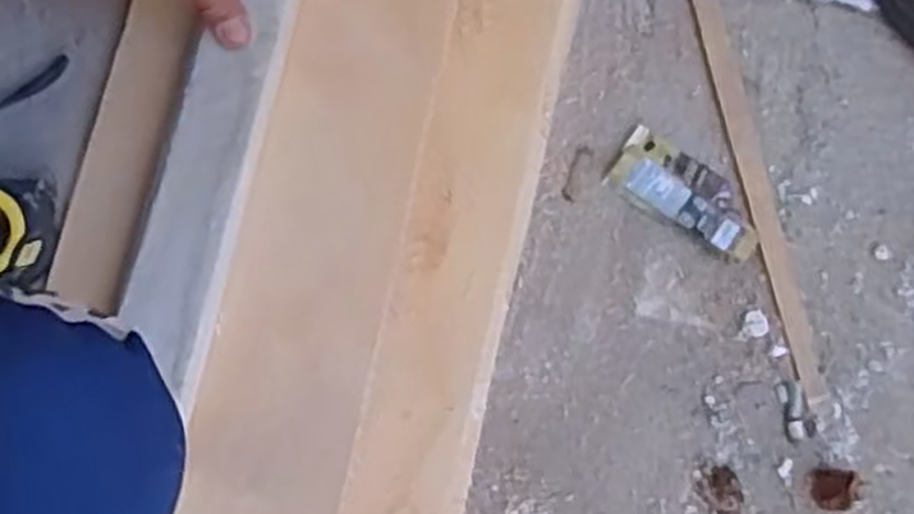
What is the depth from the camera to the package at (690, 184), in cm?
70.6
